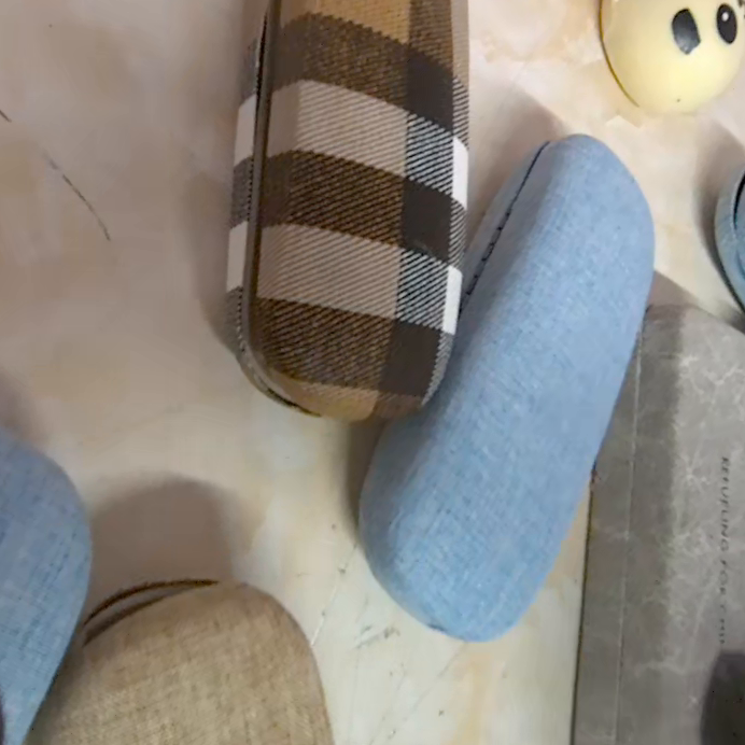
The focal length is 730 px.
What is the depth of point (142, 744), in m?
0.133
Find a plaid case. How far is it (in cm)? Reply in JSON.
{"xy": [348, 212], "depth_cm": 17.0}
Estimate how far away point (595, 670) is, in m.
0.249
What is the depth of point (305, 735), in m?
0.151
